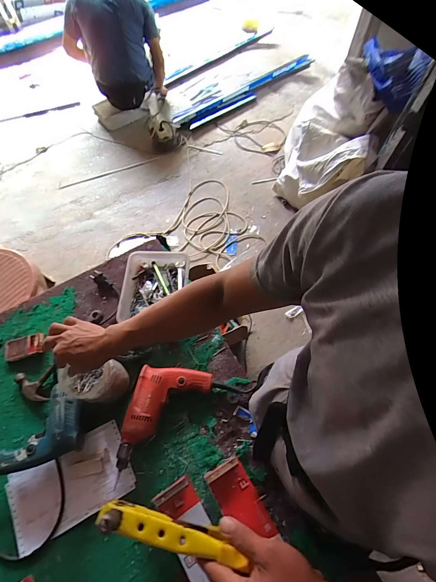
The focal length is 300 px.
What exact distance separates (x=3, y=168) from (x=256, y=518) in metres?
2.304

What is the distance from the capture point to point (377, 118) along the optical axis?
1.478 m

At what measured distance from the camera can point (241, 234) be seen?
1699 millimetres

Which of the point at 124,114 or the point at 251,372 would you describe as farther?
the point at 124,114

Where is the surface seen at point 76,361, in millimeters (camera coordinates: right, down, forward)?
(-246, 123, 529)

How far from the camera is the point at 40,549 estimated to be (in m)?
0.588

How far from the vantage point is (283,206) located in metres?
1.813

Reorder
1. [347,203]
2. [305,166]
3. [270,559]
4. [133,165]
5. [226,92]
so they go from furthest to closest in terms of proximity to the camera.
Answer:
[226,92], [133,165], [305,166], [270,559], [347,203]

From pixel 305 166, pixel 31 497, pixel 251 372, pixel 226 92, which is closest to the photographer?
pixel 31 497

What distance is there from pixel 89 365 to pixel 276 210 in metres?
1.521

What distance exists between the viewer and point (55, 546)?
59.3 centimetres

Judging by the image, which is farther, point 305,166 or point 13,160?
point 13,160

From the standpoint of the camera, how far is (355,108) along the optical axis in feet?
4.724

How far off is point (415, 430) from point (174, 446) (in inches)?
22.17

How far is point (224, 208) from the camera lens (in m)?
1.798

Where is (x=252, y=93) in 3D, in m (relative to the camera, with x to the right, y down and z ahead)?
(0.262, -1.511, 2.321)

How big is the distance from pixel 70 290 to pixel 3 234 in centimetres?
125.9

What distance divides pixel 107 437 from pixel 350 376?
598 millimetres

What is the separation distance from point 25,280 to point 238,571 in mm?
1132

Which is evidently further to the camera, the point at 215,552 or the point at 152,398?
the point at 152,398

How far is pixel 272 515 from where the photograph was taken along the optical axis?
608 millimetres

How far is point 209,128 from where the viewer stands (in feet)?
6.883

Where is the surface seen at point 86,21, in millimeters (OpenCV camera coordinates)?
(-721, -1480, 1670)
